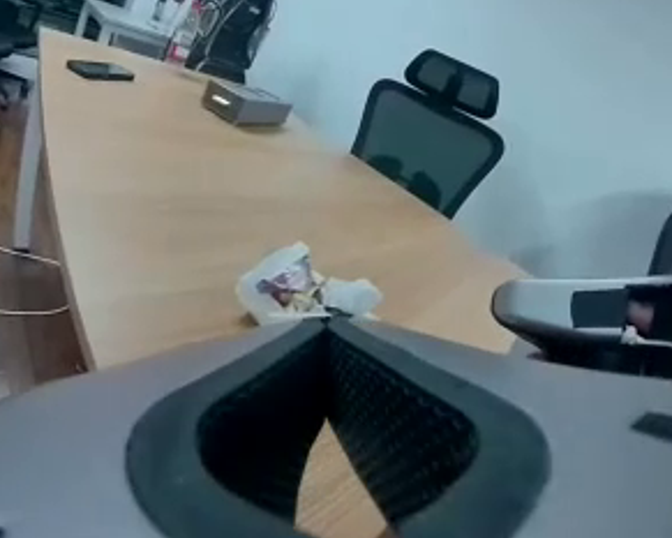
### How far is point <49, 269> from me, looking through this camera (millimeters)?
1011 mm

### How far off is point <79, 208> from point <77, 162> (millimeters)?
90 mm

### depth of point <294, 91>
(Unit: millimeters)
2079 mm

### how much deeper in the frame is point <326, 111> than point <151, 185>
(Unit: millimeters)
1590 mm

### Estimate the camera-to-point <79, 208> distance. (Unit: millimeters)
275 mm

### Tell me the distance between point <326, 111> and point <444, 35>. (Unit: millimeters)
832 mm

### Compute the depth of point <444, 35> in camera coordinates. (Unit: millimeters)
1458 mm

